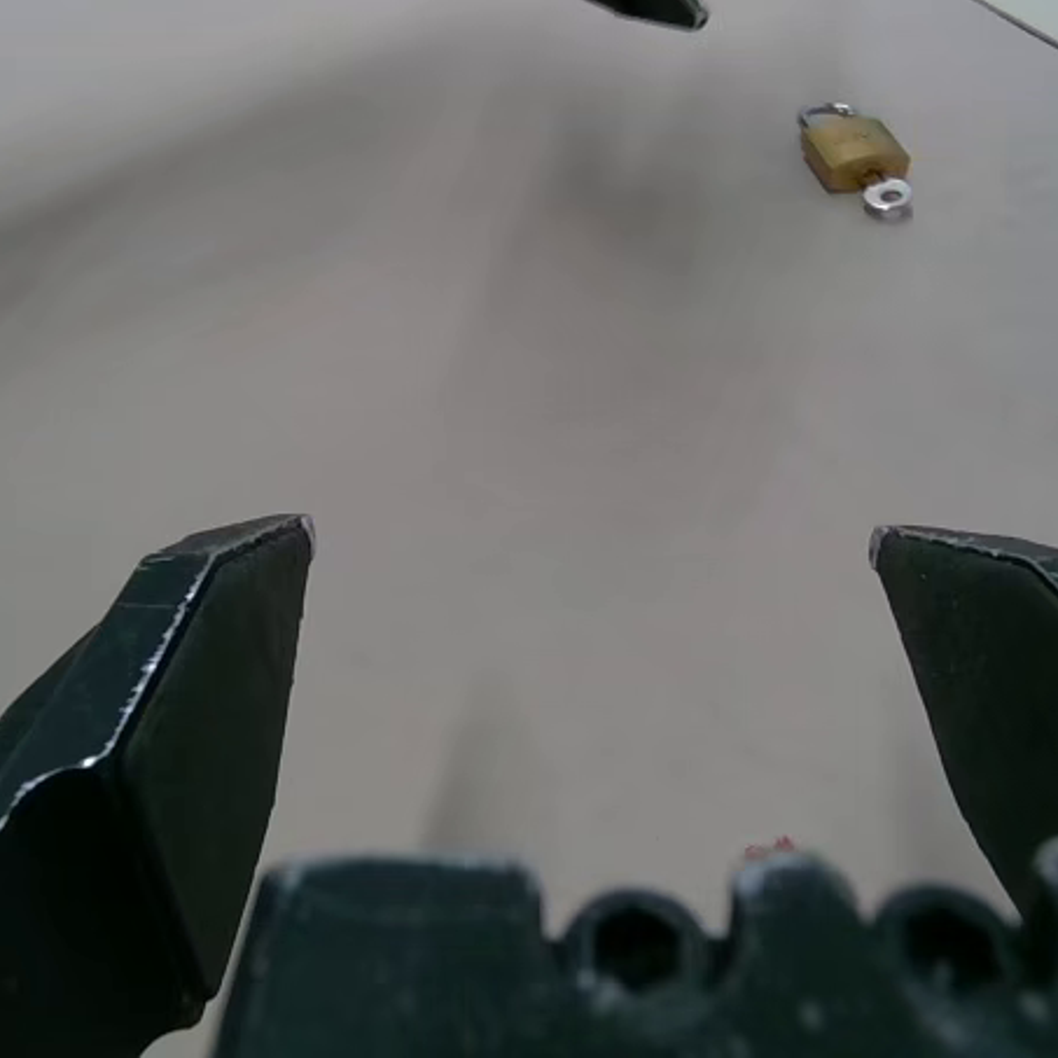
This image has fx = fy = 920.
**Question:** Determine whether the brass padlock @ x=853, y=152 is wider than 0.5 inches.
**Answer:** yes

